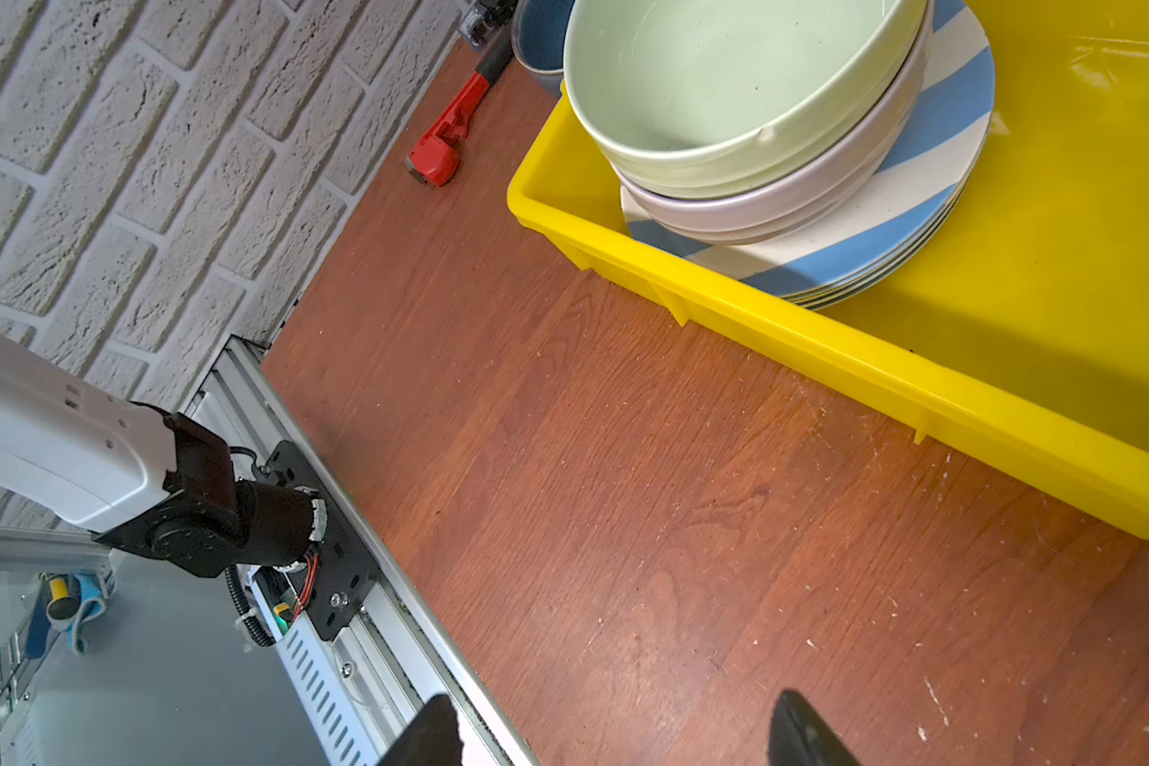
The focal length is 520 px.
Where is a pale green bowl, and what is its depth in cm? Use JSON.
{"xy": [727, 72], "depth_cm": 26.6}
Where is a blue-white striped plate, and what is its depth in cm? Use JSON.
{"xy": [815, 266], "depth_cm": 27.2}
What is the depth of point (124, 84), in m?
0.487
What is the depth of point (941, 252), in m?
0.286
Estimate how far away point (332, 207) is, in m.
0.667
